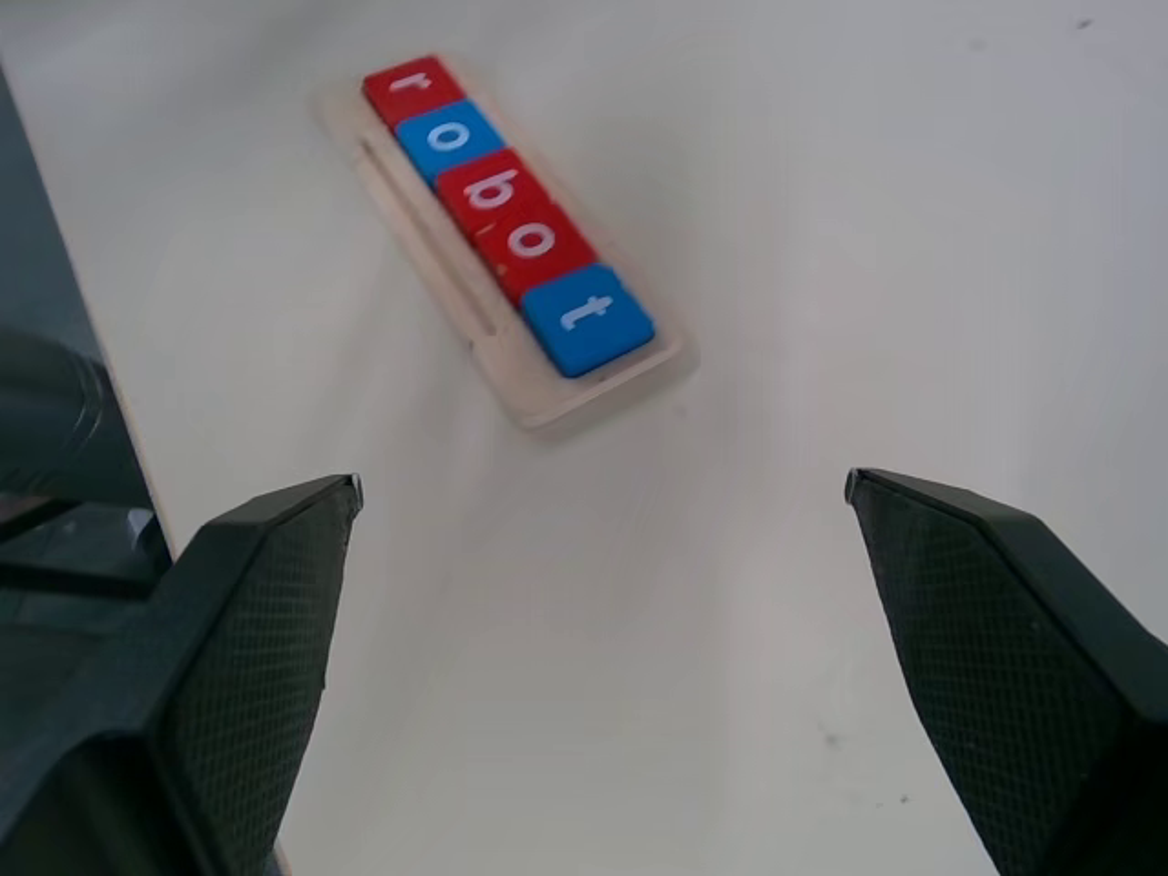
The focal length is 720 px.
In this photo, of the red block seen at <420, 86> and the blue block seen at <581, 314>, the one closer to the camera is the blue block.
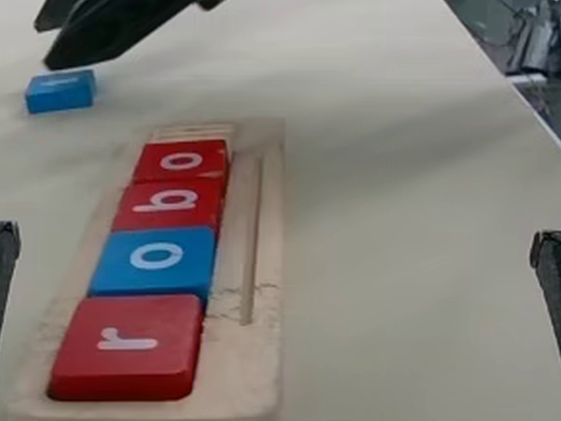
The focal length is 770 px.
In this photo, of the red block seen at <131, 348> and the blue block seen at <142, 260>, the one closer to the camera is the red block.
